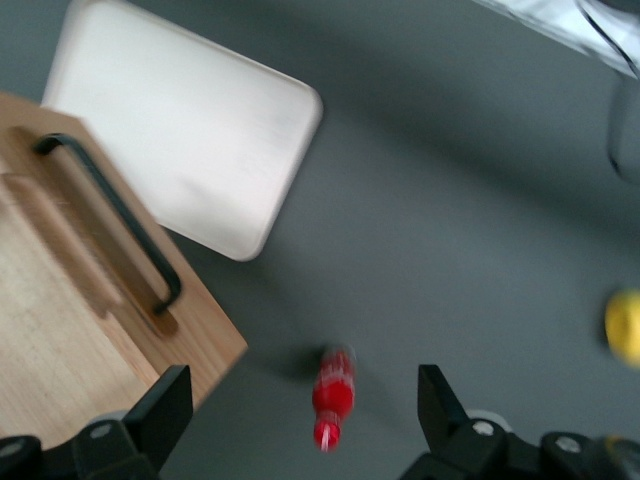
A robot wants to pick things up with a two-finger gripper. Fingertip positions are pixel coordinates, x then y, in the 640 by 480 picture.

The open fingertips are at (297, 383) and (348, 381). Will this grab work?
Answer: No

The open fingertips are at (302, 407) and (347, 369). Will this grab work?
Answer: No

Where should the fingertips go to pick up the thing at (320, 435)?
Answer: [[306, 400], [353, 441]]

